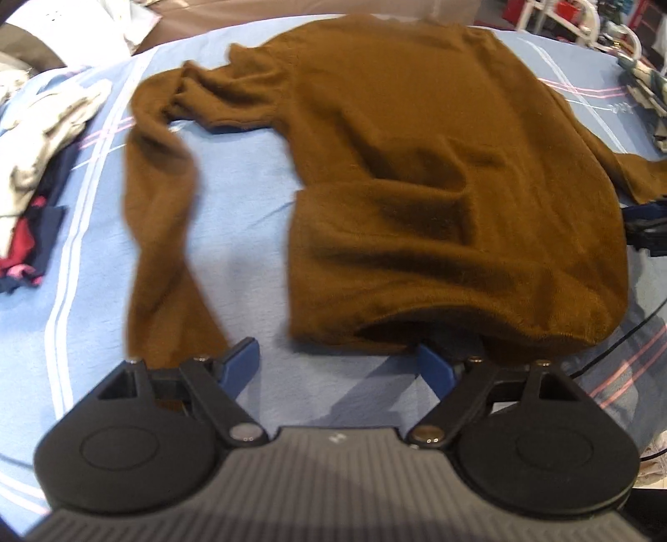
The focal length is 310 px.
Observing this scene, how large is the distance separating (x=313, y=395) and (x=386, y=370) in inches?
1.58

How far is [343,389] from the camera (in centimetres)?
15.3

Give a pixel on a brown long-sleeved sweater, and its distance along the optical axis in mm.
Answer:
(417, 158), 208 mm

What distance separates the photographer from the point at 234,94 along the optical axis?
9.31 inches

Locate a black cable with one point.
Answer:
(615,345)

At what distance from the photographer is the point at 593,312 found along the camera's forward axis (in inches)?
5.37

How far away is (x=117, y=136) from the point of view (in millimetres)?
229

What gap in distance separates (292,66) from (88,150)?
22.5 cm

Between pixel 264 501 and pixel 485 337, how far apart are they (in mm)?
153

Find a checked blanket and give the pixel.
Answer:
[642, 79]

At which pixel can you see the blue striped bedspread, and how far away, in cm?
(234, 208), 20.0 cm

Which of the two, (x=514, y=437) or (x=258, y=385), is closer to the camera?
(x=514, y=437)

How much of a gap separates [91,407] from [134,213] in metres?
0.156

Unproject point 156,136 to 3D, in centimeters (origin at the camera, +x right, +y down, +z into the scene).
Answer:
(-13.2, -10.2, 19.0)

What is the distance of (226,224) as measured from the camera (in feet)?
0.638

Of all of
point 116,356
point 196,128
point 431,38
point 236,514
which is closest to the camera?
point 236,514

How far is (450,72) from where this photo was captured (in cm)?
28.4

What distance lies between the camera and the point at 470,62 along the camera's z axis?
299 mm

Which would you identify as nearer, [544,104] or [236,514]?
[236,514]

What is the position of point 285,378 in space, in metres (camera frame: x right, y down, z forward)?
(-0.025, 0.055, 0.154)

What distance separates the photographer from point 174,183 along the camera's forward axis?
0.180 meters
